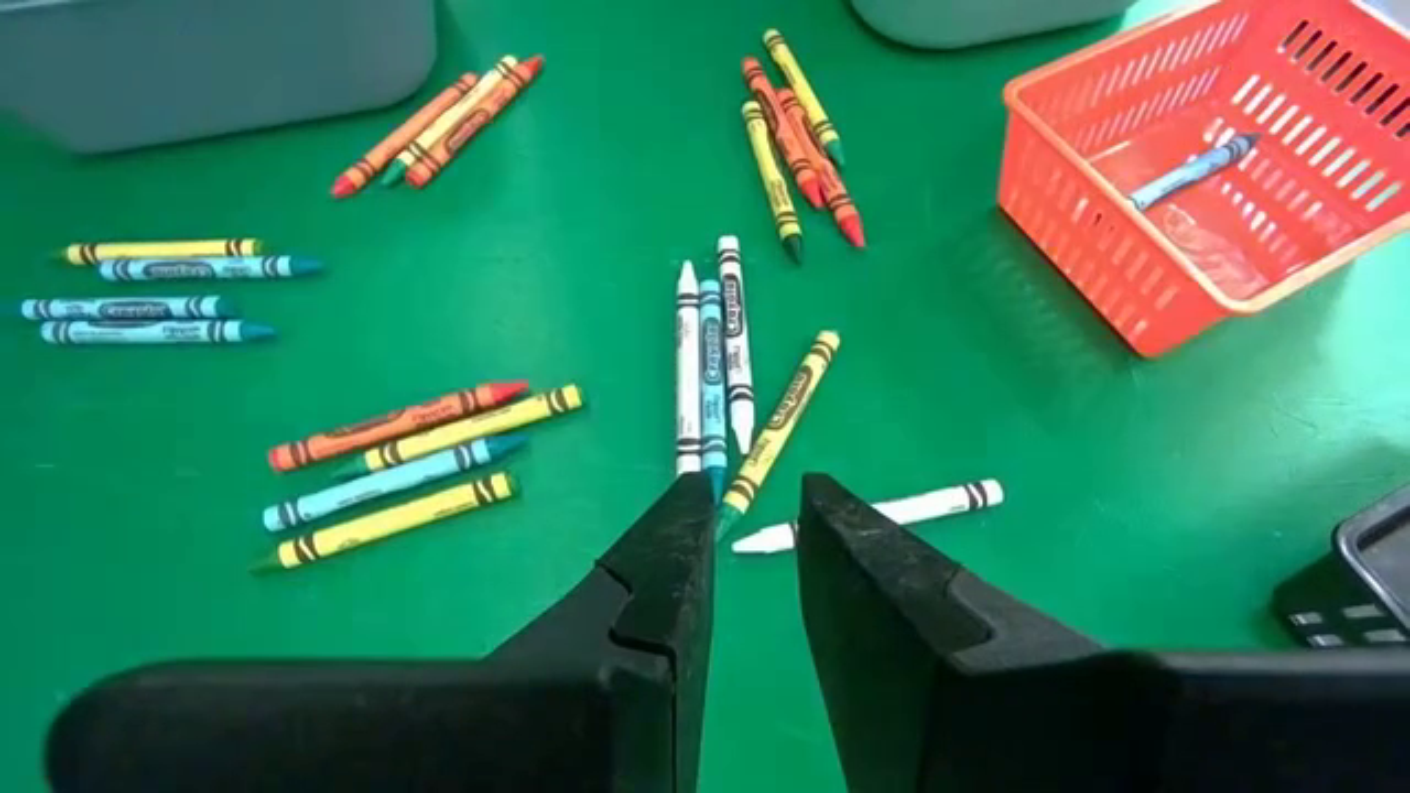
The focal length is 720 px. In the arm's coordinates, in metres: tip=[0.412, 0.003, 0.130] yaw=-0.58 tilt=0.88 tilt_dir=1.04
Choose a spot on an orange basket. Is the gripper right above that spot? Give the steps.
Orange basket: pixel (1285, 69)
Going straight down, the gripper lands at: (761, 659)
Offset right in the picture ~ 0.230 m
Offset up in the picture ~ 0.229 m
Picture right, in the arm's axes = (cos(yaw), sin(yaw)) = (cos(-0.58), sin(-0.58)) = (0.836, -0.548)
Picture up, in the arm's axes = (-sin(yaw), cos(yaw)) = (0.548, 0.836)
Move = offset right * picture right + offset up * picture up = 0.230 * (0.836, -0.548) + 0.229 * (0.548, 0.836) = (0.318, 0.065) m
Goal = tip + move = (0.412, 0.003) + (0.318, 0.065) = (0.730, 0.068) m
Length of the move = sqrt(0.318**2 + 0.065**2) = 0.325 m
Lined up (within 0.02 m)? 0.325 >= 0.02, so no
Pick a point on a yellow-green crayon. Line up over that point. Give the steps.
Yellow-green crayon: pixel (476, 494)
Going straight down, the gripper lands at: (761, 659)
Offset right in the picture ~ -0.094 m
Offset up in the picture ~ 0.053 m
Picture right, in the arm's axes = (cos(yaw), sin(yaw)) = (cos(-0.58), sin(-0.58)) = (0.836, -0.548)
Picture up, in the arm's axes = (-sin(yaw), cos(yaw)) = (0.548, 0.836)
Move = offset right * picture right + offset up * picture up = -0.094 * (0.836, -0.548) + 0.053 * (0.548, 0.836) = (-0.050, 0.096) m
Goal = tip + move = (0.412, 0.003) + (-0.050, 0.096) = (0.362, 0.099) m
Length of the move = sqrt((-0.050)**2 + 0.096**2) = 0.108 m
Lined up before the move (within 0.02 m)? 0.108 >= 0.02, so no
